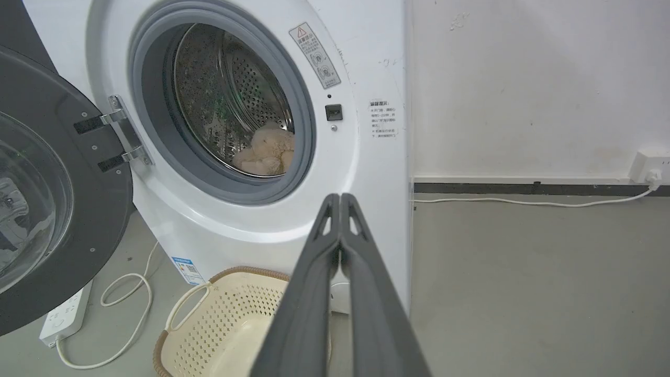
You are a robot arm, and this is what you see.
* **the point at (252, 19) z distance from camera:** 320 mm
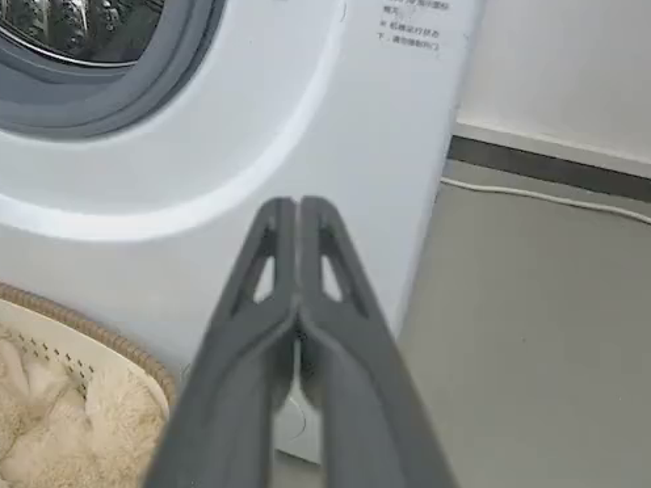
* **the point at (71, 428) z distance from camera:** 508 mm
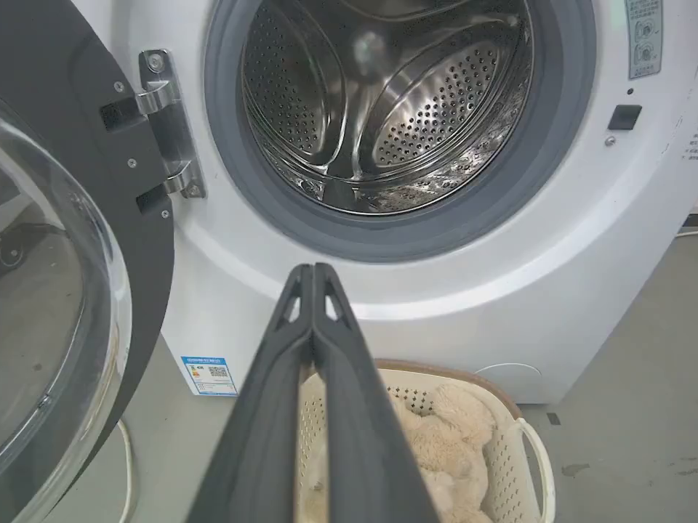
* **the point at (182, 57) z distance from camera:** 289 mm
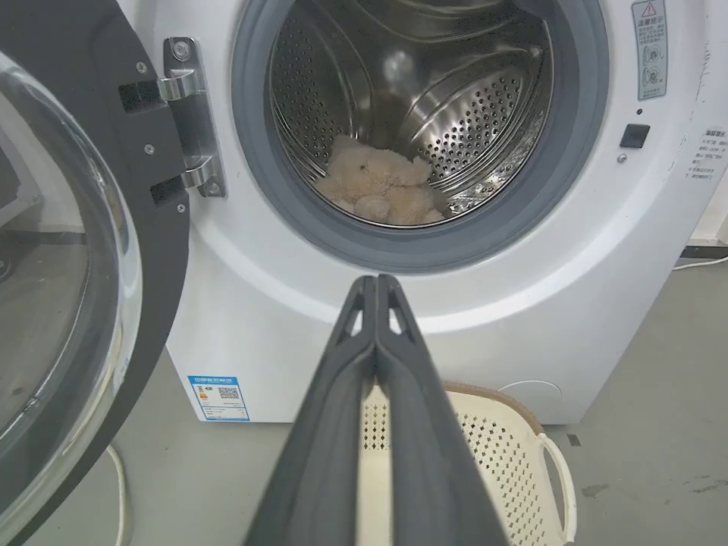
* **the point at (186, 226) z distance from camera:** 344 mm
